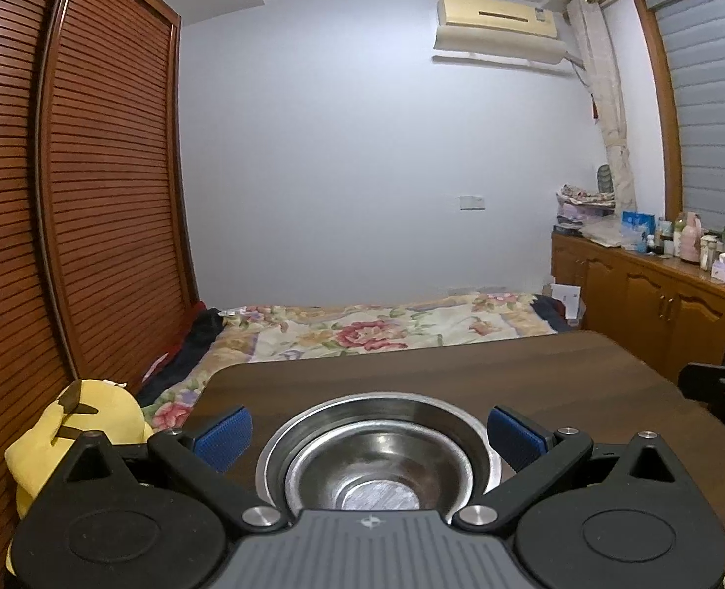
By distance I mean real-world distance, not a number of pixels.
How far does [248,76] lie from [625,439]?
249.3cm

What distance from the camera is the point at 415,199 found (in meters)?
2.196

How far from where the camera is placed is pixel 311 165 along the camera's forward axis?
2.127 meters

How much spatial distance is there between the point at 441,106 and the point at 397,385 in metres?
2.082

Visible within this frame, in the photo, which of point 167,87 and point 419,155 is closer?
point 167,87

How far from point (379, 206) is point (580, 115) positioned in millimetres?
1608

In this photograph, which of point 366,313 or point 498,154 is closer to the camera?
point 366,313

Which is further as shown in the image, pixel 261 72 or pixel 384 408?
pixel 261 72

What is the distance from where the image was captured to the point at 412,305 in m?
1.621

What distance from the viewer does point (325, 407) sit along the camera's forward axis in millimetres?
301

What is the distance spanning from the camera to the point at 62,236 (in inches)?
25.46

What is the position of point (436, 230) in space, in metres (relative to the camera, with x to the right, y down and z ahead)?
(0.458, -0.404, 2.244)

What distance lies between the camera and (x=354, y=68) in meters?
1.972

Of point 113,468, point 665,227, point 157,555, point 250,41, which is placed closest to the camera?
point 157,555

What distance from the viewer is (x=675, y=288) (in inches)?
43.73

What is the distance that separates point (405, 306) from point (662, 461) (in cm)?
154.8

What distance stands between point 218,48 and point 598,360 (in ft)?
8.590

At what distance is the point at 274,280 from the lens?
2.304 meters

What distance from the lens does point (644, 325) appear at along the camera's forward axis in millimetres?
1326

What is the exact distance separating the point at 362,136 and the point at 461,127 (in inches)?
24.40

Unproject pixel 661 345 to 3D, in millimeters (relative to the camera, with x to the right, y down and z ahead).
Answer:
(1307, 191, 1201)

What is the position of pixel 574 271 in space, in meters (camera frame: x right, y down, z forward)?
(1.304, -0.166, 1.992)

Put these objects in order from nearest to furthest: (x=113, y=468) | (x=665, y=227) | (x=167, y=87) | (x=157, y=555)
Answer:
(x=157, y=555) < (x=113, y=468) < (x=167, y=87) < (x=665, y=227)
